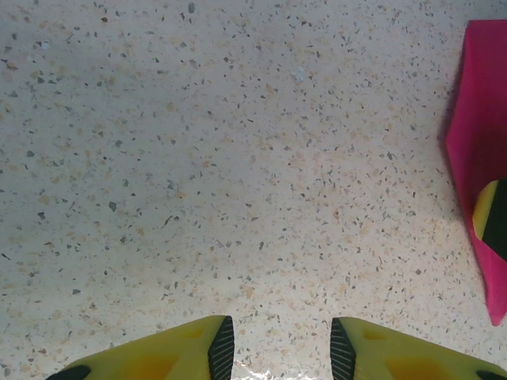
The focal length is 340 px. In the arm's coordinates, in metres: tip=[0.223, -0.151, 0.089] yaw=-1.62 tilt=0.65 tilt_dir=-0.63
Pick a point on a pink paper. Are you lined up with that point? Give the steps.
Pink paper: at (502, 130)
Where the gripper would land if lowered vertically: (220, 285)
Offset right in the image ≈ 0.194 m
Offset up in the image ≈ 0.098 m
Image right, in the arm's axes = (cos(yaw), sin(yaw)) = (cos(-1.62), sin(-1.62)) = (-0.049, -0.999)
Image up, in the arm's axes = (-sin(yaw), cos(yaw)) = (0.999, -0.049)
Move = offset right · image right + offset up · image up = 0.194 · (-0.049, -0.999) + 0.098 · (0.999, -0.049) = (0.088, -0.199) m
Goal = tip + move = (0.223, -0.151) + (0.088, -0.199) = (0.311, -0.350) m
Distance to move = √(0.088² + (-0.199)²) = 0.218 m
Lined up (within 0.02 m)? 0.218 ≥ 0.02, so no
